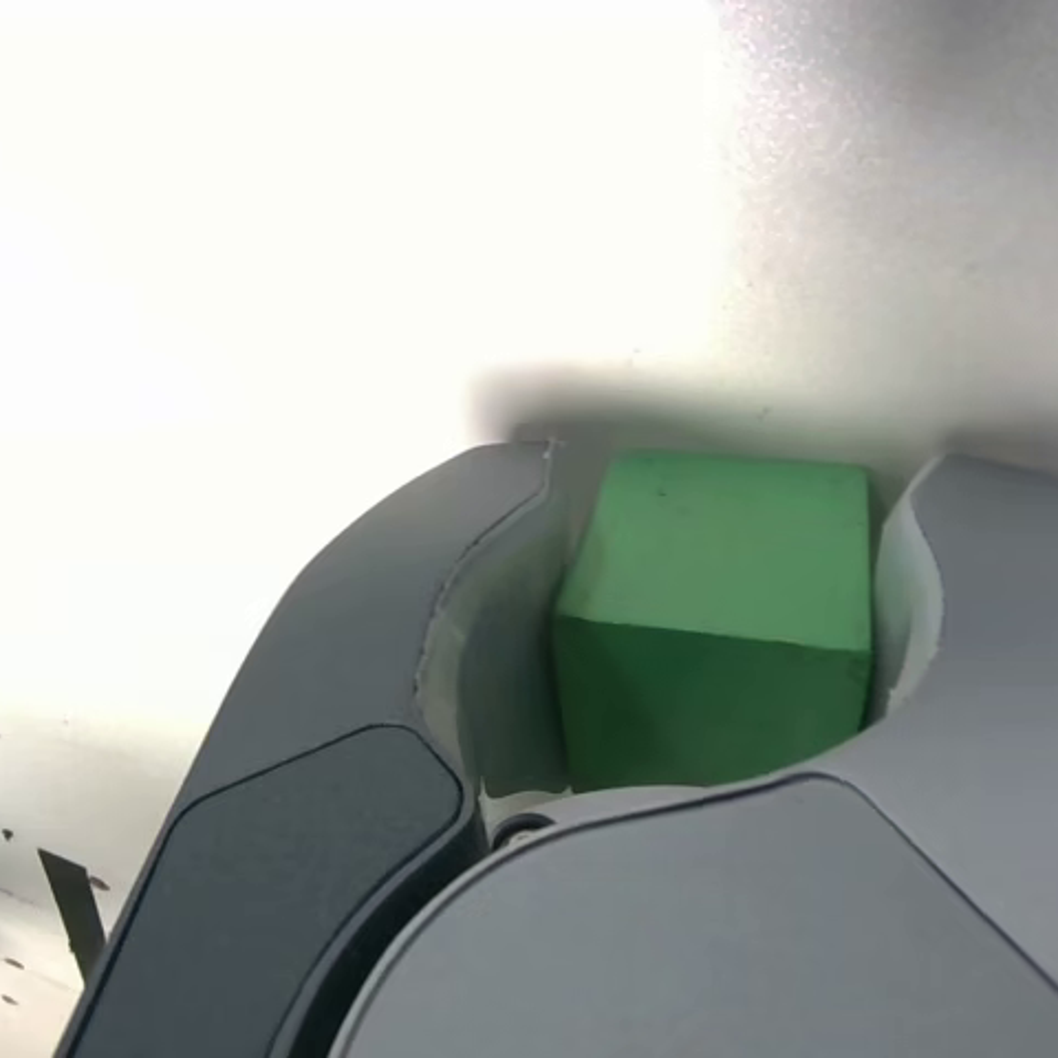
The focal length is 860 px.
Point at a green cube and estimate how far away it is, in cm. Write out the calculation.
Pixel: (717, 598)
Endpoints: (554, 621), (871, 621)
Apparent size = 871 - 554 = 317 px
True size ~ 3.8 cm
Depth = focal length * true size / apparent size = 860 * 3.8 / 317 = 10.3 cm
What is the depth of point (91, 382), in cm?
16.5
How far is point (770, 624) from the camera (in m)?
0.104
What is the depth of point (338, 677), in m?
0.081
